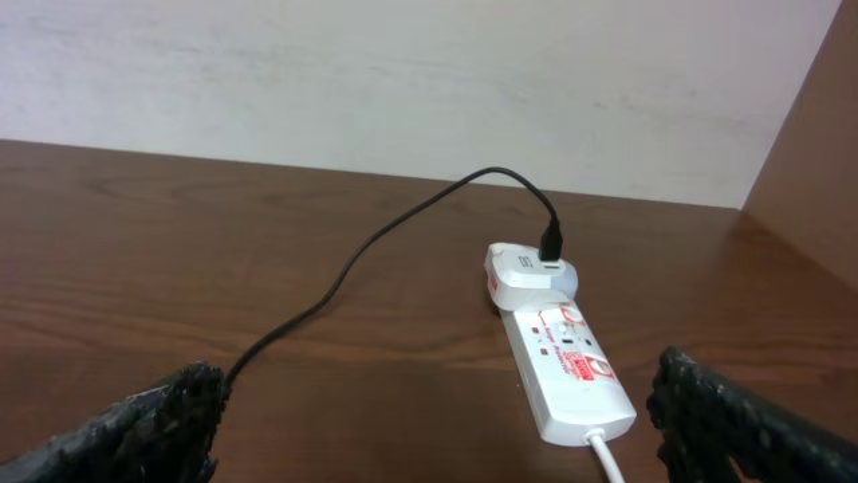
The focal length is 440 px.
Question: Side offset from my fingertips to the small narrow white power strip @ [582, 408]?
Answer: right: 9.8 cm

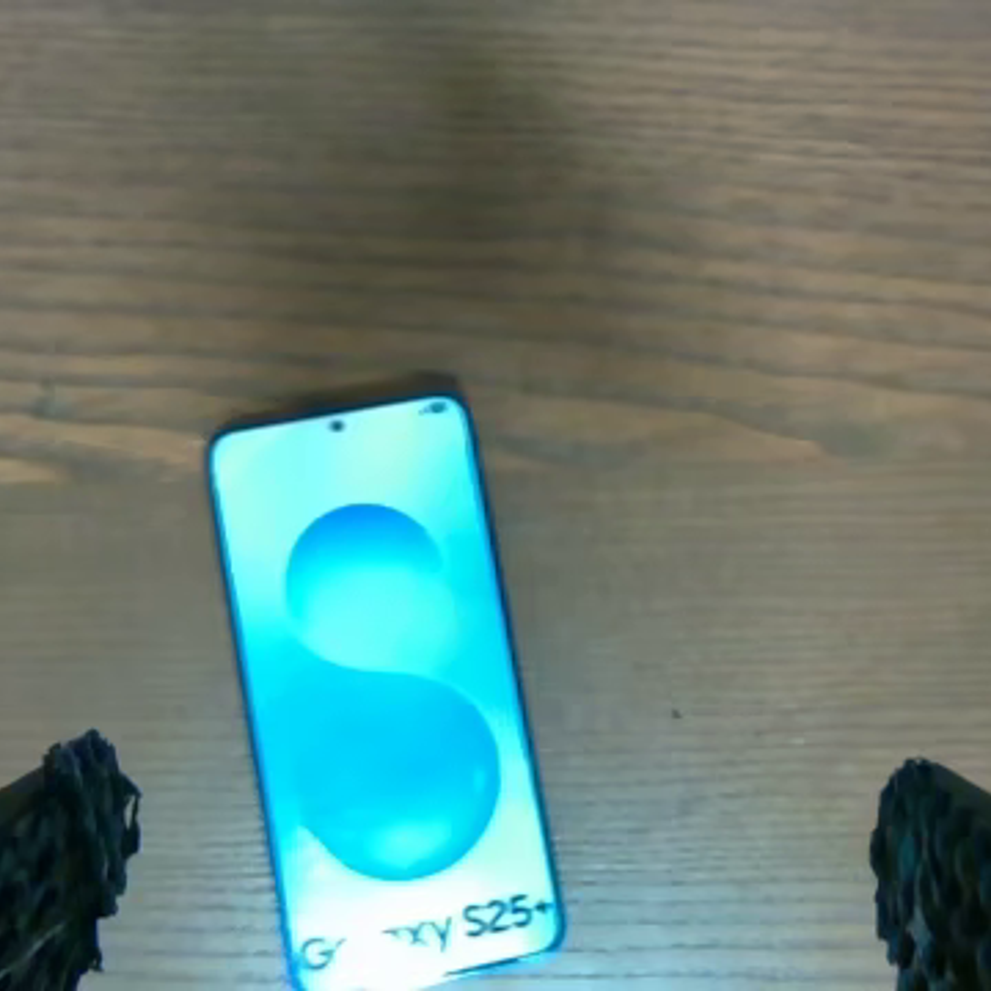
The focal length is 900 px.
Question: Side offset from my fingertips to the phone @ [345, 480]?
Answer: left: 4.3 cm

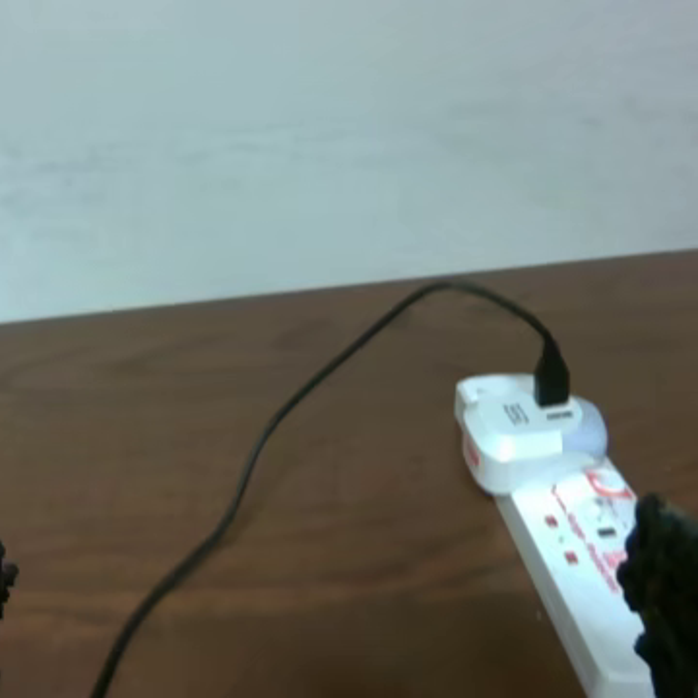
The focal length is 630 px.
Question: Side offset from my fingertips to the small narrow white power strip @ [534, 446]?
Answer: right: 11.8 cm

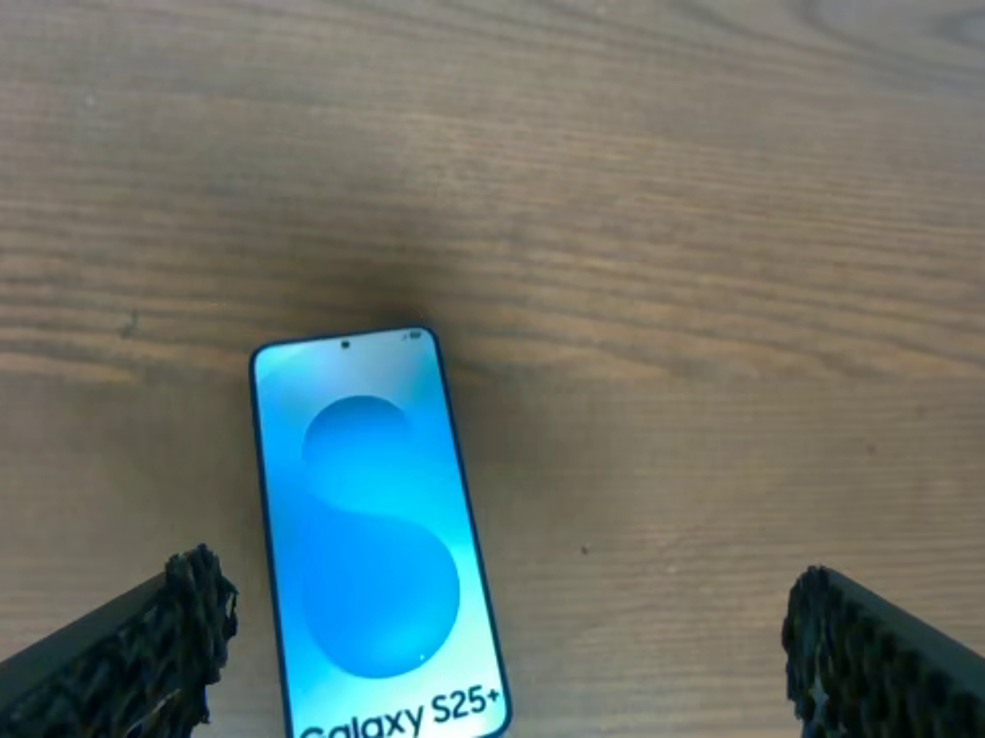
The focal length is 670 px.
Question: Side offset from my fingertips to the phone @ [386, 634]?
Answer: left: 4.2 cm

